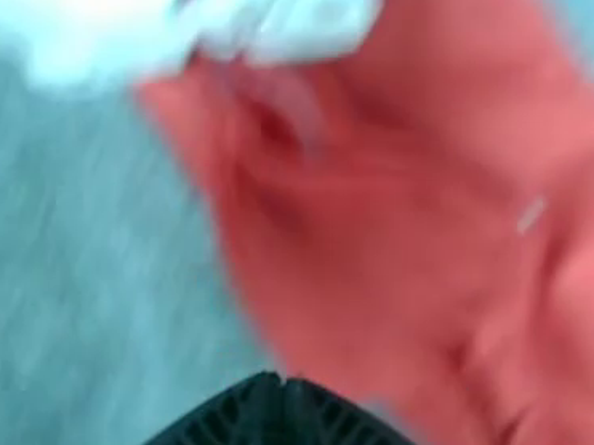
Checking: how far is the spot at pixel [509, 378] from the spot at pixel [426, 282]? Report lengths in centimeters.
around 3 cm
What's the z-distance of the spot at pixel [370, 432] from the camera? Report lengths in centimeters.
around 11 cm
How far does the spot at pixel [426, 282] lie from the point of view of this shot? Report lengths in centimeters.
around 19 cm
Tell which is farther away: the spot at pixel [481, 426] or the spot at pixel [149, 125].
the spot at pixel [149, 125]
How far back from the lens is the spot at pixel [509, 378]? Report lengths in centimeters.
around 18 cm
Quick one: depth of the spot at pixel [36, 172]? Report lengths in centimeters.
around 22 cm
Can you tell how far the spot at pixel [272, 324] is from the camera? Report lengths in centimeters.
around 20 cm
